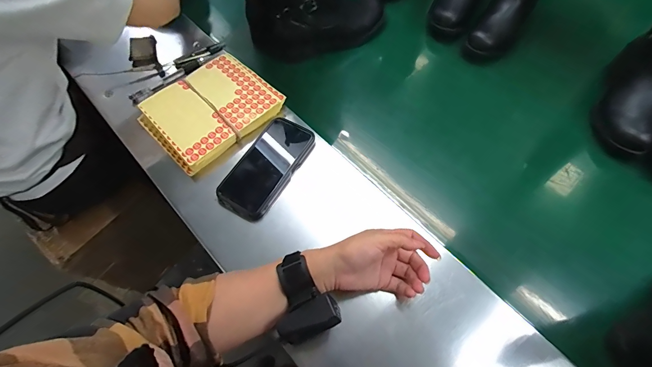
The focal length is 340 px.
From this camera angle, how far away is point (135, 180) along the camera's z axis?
2.633ft

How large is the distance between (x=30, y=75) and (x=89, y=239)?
382mm

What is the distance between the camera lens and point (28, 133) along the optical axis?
0.54 metres

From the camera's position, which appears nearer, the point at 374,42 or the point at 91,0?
the point at 91,0

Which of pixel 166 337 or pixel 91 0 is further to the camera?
pixel 91 0

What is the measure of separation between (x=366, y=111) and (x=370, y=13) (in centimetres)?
21.4

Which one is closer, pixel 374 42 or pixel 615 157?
pixel 615 157

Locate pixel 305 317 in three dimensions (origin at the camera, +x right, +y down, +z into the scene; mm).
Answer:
(-22, 149, 380)

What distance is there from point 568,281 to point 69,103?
2.918ft

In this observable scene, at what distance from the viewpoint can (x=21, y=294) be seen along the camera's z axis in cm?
71.7

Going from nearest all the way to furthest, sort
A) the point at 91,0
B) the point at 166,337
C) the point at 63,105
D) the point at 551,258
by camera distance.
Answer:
the point at 166,337
the point at 91,0
the point at 551,258
the point at 63,105

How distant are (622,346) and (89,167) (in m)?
0.94

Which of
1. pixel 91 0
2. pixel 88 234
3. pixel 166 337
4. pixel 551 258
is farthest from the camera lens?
pixel 88 234

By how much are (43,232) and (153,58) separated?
1.482 feet

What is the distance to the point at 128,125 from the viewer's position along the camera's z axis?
2.313 ft

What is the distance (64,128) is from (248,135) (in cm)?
33.4

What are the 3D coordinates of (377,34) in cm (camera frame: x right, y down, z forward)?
(10.5, -30.2, 69.3)

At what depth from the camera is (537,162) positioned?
1.898 ft

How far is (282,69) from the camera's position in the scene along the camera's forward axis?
0.70 m

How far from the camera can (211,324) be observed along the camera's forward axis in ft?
1.22

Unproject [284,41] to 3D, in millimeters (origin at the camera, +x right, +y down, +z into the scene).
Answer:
(-79, -268, 643)

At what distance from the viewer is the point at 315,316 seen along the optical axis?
14.82 inches

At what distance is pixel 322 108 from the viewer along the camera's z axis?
2.570 feet
